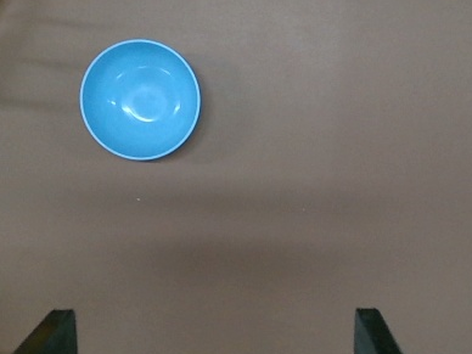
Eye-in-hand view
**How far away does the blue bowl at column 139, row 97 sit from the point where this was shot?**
22 inches

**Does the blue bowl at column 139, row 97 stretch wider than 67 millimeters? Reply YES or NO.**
YES

